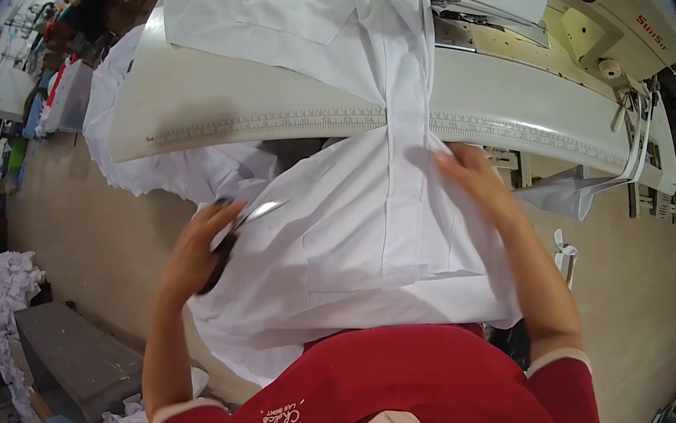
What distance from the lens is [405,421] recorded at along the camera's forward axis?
5.98 inches

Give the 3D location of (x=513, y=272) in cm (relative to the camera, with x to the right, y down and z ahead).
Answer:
(22.5, 7.2, 28.3)

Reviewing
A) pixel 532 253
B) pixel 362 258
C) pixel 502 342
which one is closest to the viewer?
pixel 532 253

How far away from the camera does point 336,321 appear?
0.996ft

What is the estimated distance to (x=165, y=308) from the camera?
0.25 metres

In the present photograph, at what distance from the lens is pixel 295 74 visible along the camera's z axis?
306 millimetres

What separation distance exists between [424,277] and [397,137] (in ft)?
0.58

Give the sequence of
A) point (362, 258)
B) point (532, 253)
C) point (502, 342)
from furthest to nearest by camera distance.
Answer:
1. point (502, 342)
2. point (362, 258)
3. point (532, 253)

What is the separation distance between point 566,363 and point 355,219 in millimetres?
336

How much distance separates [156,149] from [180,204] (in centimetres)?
93.2

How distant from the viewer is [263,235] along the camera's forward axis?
411mm

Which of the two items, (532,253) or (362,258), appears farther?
(362,258)

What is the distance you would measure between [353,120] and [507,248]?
0.803 feet

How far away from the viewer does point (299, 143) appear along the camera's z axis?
0.70 metres

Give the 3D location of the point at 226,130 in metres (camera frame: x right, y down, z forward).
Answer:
(-0.151, -0.113, 0.334)

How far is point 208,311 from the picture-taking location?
466mm

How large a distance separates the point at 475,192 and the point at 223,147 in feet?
1.96

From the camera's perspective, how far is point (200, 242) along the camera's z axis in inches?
10.91

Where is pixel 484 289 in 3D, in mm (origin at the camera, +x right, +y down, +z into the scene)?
(206, 105, 324)

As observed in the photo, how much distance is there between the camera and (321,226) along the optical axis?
0.37 metres

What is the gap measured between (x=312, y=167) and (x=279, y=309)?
0.21 metres
